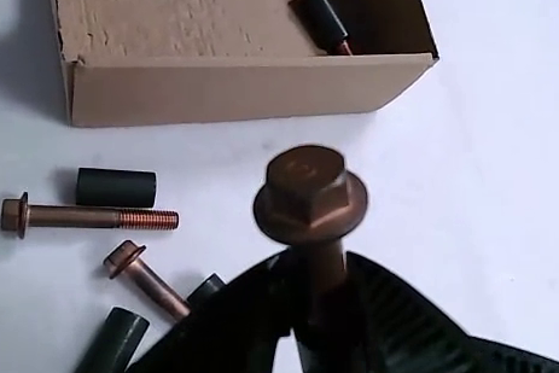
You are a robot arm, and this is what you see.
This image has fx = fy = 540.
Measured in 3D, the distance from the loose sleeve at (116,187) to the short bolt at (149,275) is 0.044 metres.
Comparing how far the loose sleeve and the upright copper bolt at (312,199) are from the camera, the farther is the loose sleeve.
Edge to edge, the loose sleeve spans 0.017 metres.
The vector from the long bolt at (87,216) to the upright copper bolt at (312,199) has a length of 0.181 metres.
